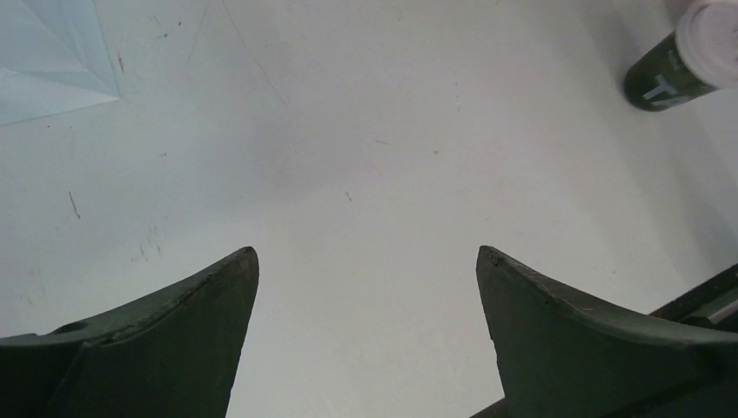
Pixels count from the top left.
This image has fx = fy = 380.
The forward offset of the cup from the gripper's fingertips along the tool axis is 10 in.
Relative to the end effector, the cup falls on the right.
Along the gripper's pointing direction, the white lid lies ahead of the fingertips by 11 in.
